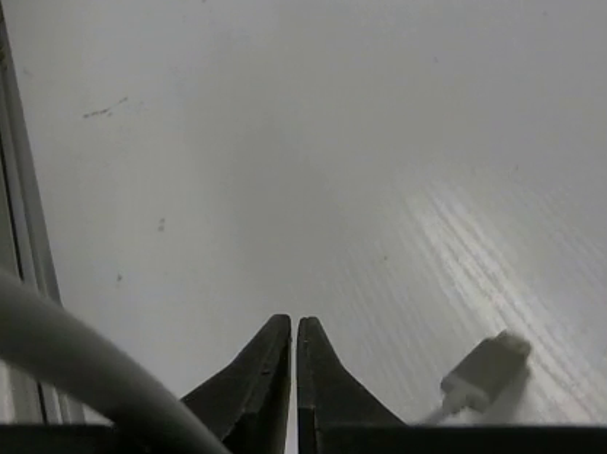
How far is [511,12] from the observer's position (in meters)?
0.291

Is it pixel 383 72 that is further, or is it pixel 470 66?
pixel 383 72

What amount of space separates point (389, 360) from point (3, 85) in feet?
1.492

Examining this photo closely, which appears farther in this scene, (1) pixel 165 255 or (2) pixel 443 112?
(1) pixel 165 255

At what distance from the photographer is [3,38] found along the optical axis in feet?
1.856

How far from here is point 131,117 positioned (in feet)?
1.297

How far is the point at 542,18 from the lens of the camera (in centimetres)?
28.1

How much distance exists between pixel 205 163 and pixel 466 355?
192 millimetres

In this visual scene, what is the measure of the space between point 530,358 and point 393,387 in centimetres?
5.7

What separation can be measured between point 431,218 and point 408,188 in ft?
0.069

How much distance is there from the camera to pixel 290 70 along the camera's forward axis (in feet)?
1.130

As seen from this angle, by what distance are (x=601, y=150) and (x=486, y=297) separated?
3.14 inches

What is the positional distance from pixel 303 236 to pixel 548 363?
0.130 m

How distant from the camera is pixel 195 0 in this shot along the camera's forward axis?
1.364 feet

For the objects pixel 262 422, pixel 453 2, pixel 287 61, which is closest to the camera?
pixel 262 422

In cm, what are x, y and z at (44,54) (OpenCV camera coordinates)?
(-21.5, -14.3, 48.2)

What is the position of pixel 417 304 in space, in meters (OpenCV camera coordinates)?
(0.050, 0.034, 0.249)

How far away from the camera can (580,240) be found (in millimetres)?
229

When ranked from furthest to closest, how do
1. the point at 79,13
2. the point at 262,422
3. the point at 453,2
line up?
1. the point at 79,13
2. the point at 453,2
3. the point at 262,422

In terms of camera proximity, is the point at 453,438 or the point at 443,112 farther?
the point at 443,112

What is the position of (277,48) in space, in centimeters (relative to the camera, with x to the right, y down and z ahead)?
(-1.6, -10.9, 35.8)

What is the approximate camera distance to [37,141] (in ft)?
1.431

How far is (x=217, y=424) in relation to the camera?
0.078 metres
